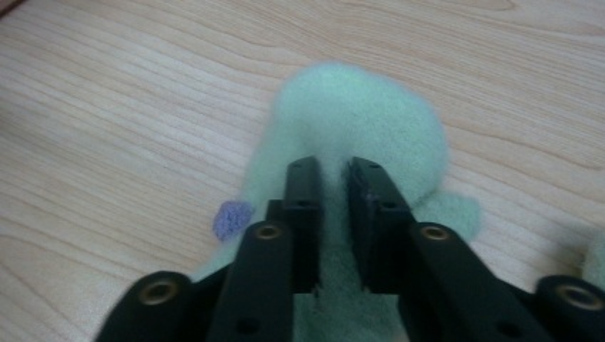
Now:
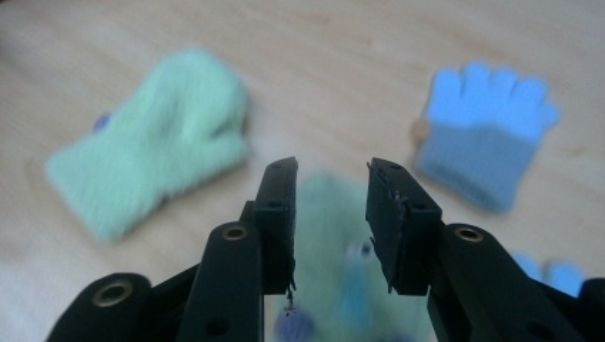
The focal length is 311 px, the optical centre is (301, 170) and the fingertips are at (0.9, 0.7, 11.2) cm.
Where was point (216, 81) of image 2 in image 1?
[395, 103]
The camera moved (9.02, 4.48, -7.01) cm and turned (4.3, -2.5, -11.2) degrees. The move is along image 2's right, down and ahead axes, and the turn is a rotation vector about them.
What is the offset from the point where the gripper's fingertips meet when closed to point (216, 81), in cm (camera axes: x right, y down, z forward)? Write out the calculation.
Match in image 1: (395, 103)
Lens distortion: small
Corrected for the turn = (395, 103) rotated by (-4.3, 2.5, 11.2) degrees = (418, 147)
Parallax in x = 418 - 216 = 202 px
Pixels from centre = 418 - 301 = 117 px
Depth = (focal length * move right - pixels from centre * move ahead) / parallax = (311 * 9.02 - 117 * (-7.01)) / 202 = (2805.22 - (-820.17)) / 202 = 3625.39 / 202 = 17.9 cm
Right of the camera = (x - centre x) * depth / focal length = (216 - 301) * 17.9 / 311 = -4.9 cm
Down from the camera = (y - centre y) * depth / focal length = (81 - 170) * 17.9 / 311 = -5.1 cm
Offset = (right, down, depth) - fingertips = (-4.9, -5.1, 17.9) - (0.9, 0.7, 11.2) = (-5.8, -5.8, 6.7) cm
Is that point where the fingertips would close? no
